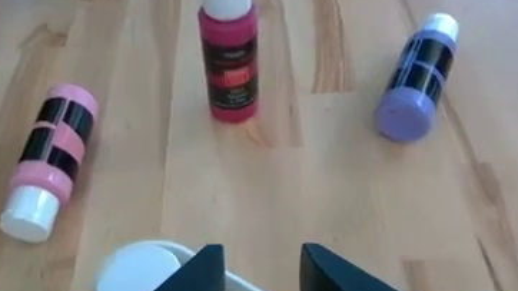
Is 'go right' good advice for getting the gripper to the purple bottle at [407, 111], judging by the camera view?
yes

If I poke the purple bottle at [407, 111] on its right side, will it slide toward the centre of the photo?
yes

